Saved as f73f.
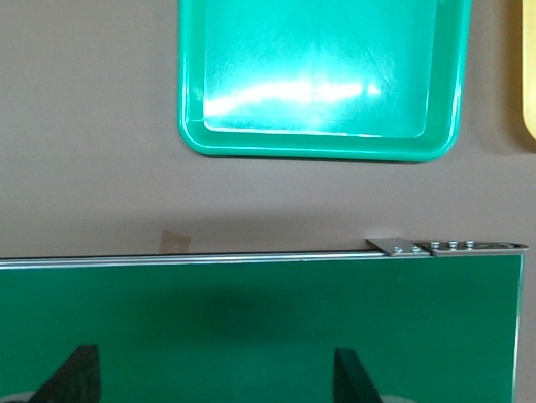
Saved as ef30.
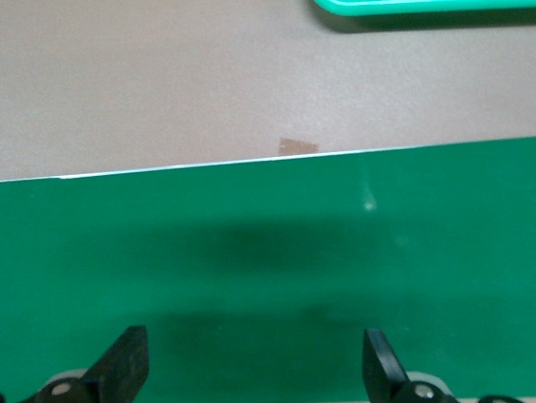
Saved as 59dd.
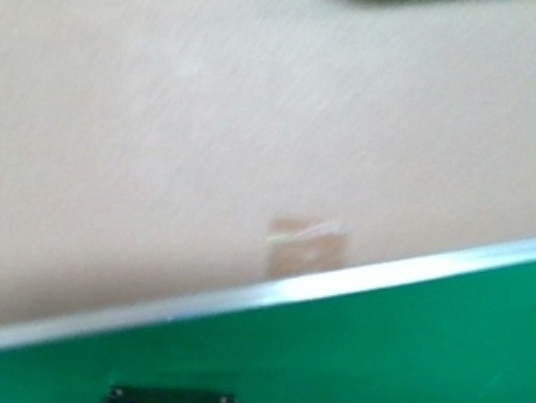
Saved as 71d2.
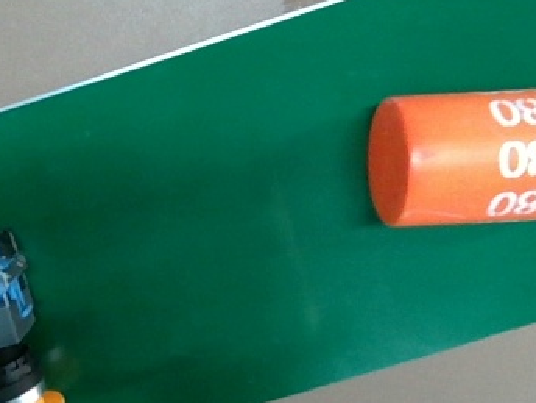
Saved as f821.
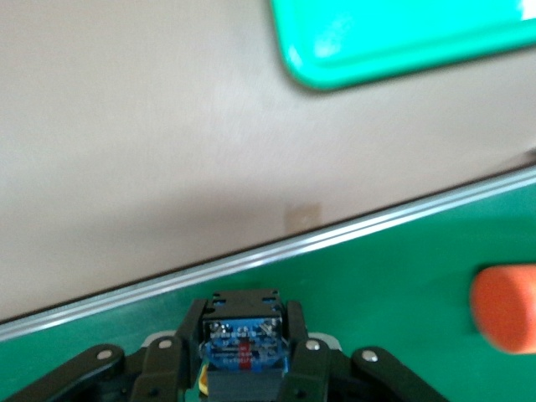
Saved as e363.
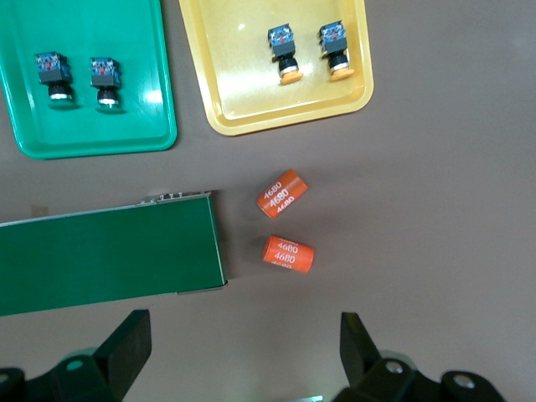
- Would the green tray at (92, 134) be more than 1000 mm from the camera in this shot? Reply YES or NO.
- NO.
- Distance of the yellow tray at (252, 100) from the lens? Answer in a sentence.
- The yellow tray at (252, 100) sits about 528 mm away.
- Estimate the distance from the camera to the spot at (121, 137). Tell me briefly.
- Depth: 534 mm.
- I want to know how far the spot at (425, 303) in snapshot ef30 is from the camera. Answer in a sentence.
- It's 205 mm away.
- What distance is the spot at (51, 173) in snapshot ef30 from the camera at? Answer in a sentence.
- It's about 301 mm away.
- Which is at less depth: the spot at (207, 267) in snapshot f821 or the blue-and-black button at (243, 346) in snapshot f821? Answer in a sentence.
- The blue-and-black button at (243, 346) in snapshot f821 sits closer.
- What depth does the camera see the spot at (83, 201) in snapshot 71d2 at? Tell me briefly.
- Around 227 mm.
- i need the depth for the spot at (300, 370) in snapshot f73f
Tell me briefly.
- About 338 mm.
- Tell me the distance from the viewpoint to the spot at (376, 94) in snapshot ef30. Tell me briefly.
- Approximately 264 mm.
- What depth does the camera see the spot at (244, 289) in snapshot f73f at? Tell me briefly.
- Maybe 329 mm.
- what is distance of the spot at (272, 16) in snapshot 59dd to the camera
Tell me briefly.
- Depth: 247 mm.
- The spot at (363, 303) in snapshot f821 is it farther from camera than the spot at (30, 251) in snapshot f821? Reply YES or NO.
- NO.
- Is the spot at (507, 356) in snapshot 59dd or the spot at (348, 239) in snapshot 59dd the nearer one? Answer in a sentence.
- It looks like the spot at (507, 356) in snapshot 59dd is nearer.
